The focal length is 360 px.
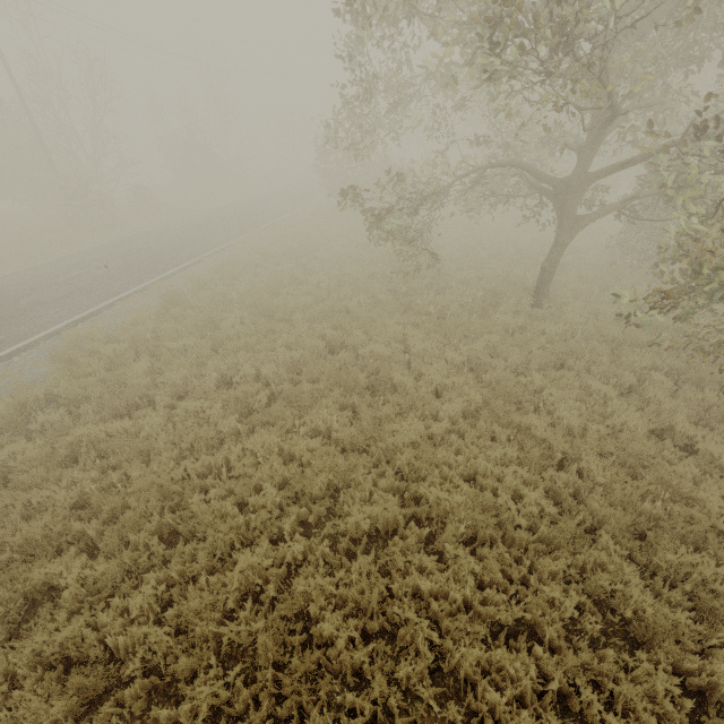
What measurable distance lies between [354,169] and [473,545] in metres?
24.2

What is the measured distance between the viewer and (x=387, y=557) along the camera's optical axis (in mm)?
4828

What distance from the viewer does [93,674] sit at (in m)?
3.99

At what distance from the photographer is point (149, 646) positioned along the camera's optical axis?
4.26 meters

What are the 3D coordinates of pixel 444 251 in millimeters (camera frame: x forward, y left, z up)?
(16594, -3760, 5056)

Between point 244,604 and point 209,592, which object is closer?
point 244,604

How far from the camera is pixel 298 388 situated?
7.85 metres

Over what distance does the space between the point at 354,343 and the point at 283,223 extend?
57.0ft

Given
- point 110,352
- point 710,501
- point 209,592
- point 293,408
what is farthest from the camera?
point 110,352

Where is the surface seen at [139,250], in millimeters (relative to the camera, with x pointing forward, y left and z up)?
(18031, 11072, 5550)

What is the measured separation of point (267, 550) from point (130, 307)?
11.2m

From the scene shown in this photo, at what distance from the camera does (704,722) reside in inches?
147

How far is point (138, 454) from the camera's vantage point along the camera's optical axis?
21.7 feet

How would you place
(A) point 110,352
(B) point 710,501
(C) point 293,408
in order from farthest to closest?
(A) point 110,352, (C) point 293,408, (B) point 710,501

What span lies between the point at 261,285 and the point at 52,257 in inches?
518

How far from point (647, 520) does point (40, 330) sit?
15248mm

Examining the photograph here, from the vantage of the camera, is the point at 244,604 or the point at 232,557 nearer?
the point at 244,604

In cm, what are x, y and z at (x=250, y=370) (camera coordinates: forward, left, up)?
(842, 259, -20)

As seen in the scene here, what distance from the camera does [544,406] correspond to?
296 inches

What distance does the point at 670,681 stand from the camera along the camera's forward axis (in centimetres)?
381

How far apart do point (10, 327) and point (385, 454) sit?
1231 cm

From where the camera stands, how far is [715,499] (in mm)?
5094
